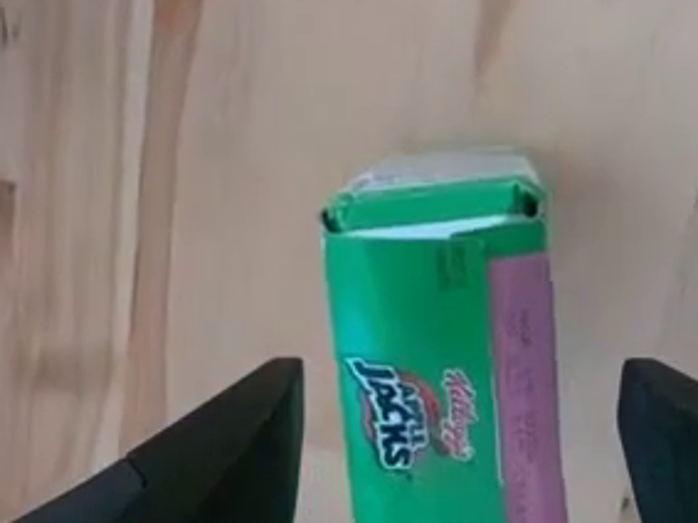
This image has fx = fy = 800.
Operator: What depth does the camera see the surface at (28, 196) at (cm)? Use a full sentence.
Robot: Measured from the camera, the surface at (28, 196) is 28.2 cm away.
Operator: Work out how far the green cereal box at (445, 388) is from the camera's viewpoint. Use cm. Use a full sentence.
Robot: The camera is separated from the green cereal box at (445, 388) by 13.7 cm.
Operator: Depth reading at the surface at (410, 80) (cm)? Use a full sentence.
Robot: The z-distance from the camera to the surface at (410, 80) is 25.0 cm.
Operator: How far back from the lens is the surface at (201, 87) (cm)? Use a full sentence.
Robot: The depth of the surface at (201, 87) is 26.3 cm.
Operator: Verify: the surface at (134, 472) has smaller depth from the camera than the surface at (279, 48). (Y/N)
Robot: Y.
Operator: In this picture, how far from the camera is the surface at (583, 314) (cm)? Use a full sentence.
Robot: In this image, the depth of the surface at (583, 314) is roughly 25.5 cm.
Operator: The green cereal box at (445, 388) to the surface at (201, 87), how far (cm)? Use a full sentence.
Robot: distance from the green cereal box at (445, 388) to the surface at (201, 87) is roughly 16.2 cm
